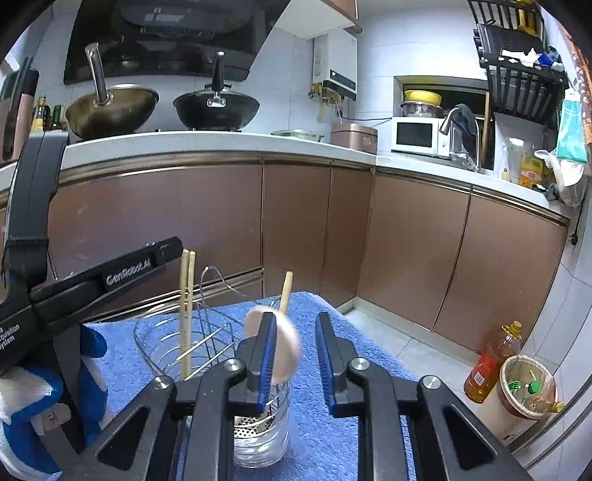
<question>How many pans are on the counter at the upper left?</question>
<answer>There are two pans there.</answer>
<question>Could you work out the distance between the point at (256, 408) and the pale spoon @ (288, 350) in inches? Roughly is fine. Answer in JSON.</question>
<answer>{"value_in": 2}</answer>
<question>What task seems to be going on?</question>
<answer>A gripper seems to be handling a pale utensil at a wire utensil holder, perhaps putting it in or taking it out.</answer>
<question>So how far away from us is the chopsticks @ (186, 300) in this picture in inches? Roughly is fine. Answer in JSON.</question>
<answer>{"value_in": 8}</answer>
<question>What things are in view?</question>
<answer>A kitchen with two pans, a microwave, brown cabinets, a wire utensil holder, a blue towel, an oil bottle, a trash bin and black grippers.</answer>
